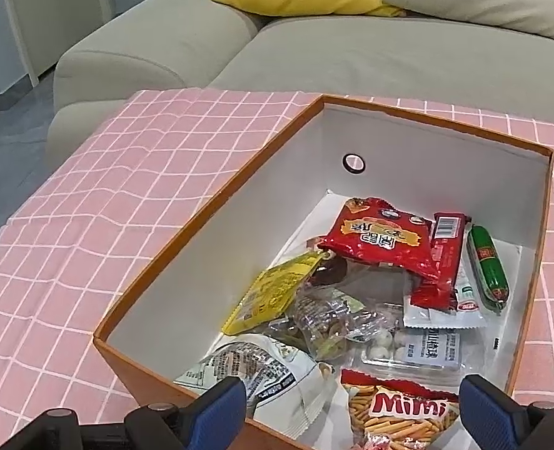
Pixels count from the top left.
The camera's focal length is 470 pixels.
Which sits closer to the camera, the spot at pixel column 489, row 207 or the spot at pixel column 189, row 247, in this frame? Format: JSON
Answer: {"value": "spot at pixel column 189, row 247"}
Now find how far the spot at pixel column 140, row 200 is from the spot at pixel column 489, row 207. (Unit: cm) Format: JSON
Answer: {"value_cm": 36.8}
How far away from the viewer does the spot at pixel column 67, row 377 sit in cm? Format: JSON
Answer: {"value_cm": 35.0}
distance camera the spot at pixel column 184, row 269
(Unit: cm) Format: JSON
Answer: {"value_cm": 30.5}
Compare the spot at pixel column 473, row 320 with the spot at pixel column 109, row 350: which one is closer to the camera? Format: JSON
Answer: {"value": "spot at pixel column 109, row 350"}
Find the distance between the spot at pixel column 140, row 200 and the camera. (Unit: cm) Format: JSON
Answer: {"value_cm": 51.5}
Checking: how far is the spot at pixel column 184, row 269 from the spot at pixel column 473, row 320 in cm? Format: JSON
Answer: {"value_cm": 21.0}
